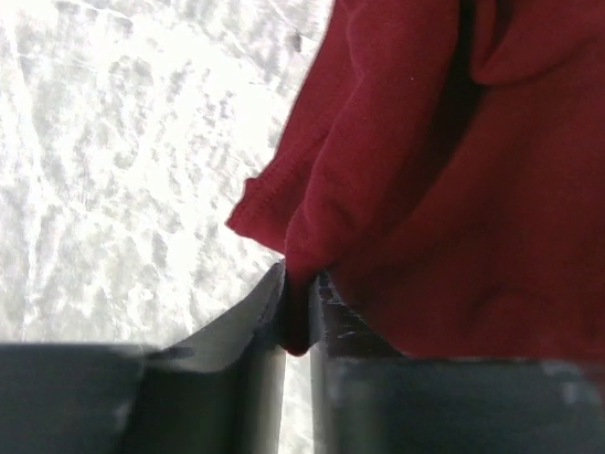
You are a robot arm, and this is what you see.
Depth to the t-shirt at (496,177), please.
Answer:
16 centimeters.
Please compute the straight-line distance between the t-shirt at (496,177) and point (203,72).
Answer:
17 centimeters.
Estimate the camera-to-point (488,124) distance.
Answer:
16 centimeters.
